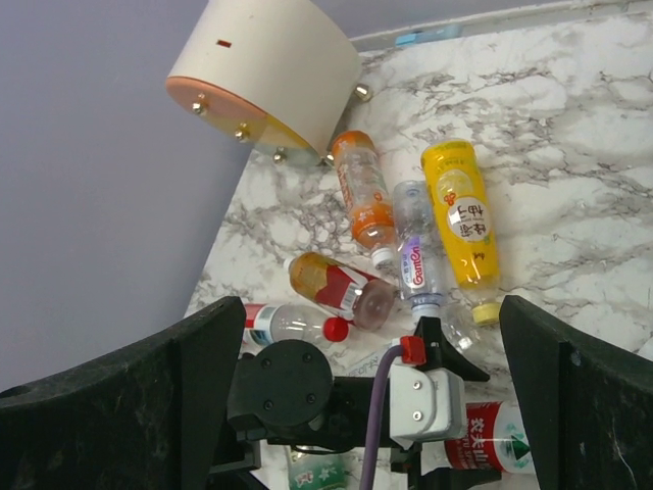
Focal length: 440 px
If every pixel's x is replaced by image width minus x, does the red cap located at (337,329) then sit to the left or right of the yellow bottle located at (454,179)?
Answer:
right
If the picture were reflected across its vertical centre line, is the red cap located at (337,329) then to the left or right of the yellow bottle located at (454,179)?
Answer:
right
